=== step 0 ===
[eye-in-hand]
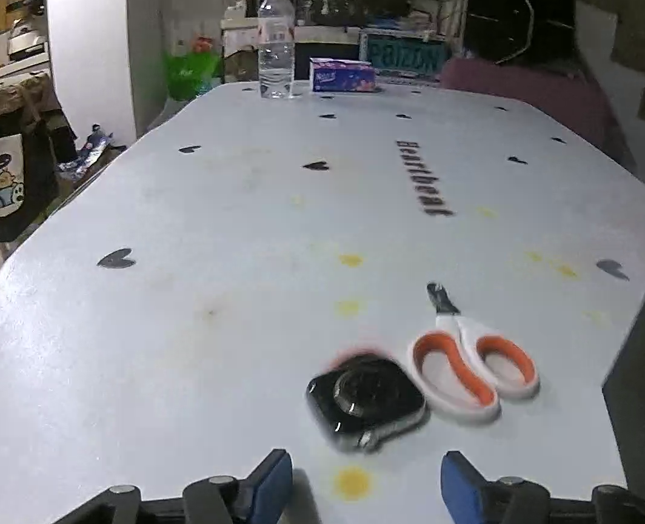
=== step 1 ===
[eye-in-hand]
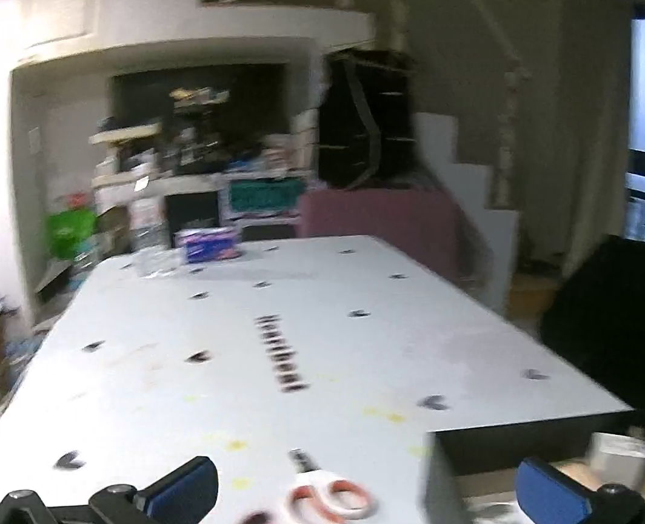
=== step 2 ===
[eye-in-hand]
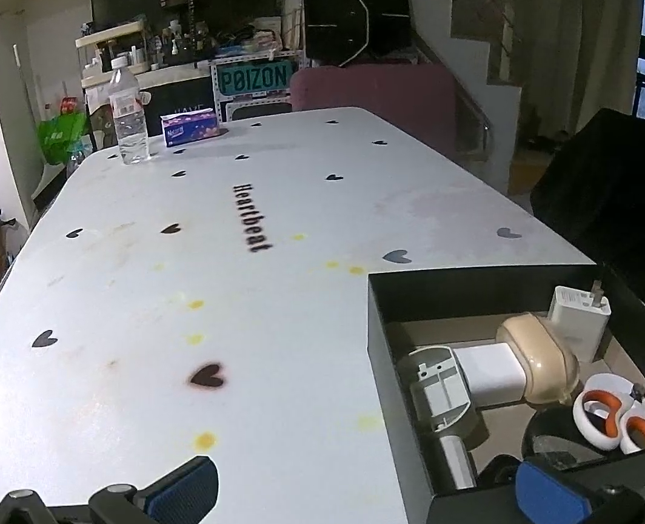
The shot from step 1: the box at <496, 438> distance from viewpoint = 0.28 m
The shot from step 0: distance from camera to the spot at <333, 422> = 0.16 m
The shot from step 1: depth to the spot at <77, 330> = 0.61 m
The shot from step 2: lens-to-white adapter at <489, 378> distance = 0.26 m
